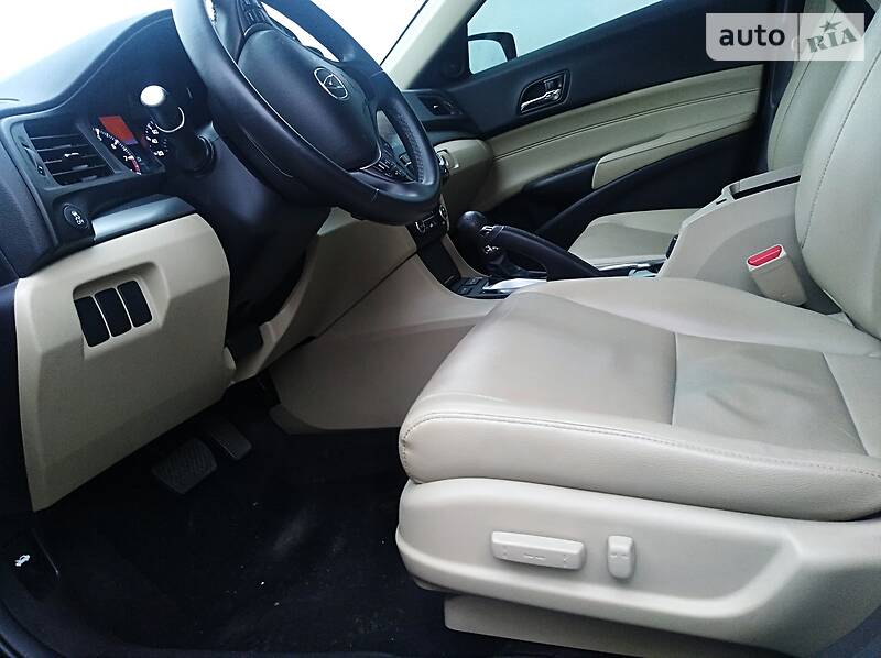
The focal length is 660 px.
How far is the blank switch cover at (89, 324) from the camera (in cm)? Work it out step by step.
Edges: (82, 297), (100, 344)
Actual size ≈ 4.6 cm
Size in the image = √((100 - 82)² + (344 - 297)²) = 50 px
Depth = focal length × actual size / size in the image = 660 × 4.6 / 50 = 60.7 cm
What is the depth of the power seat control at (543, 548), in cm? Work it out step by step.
Edges: (490, 544), (584, 557)
Actual size ≈ 7.8 cm
Size in the image = √((584 - 490)² + (557 - 544)²) = 95 px
Depth = focal length × actual size / size in the image = 660 × 7.8 / 95 = 54.2 cm
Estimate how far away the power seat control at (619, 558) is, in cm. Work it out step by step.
Edges: (621, 535), (621, 580)
Actual size ≈ 3.5 cm
Size in the image = 580 - 535 = 45 px
Depth = focal length × actual size / size in the image = 660 × 3.5 / 45 = 51.3 cm
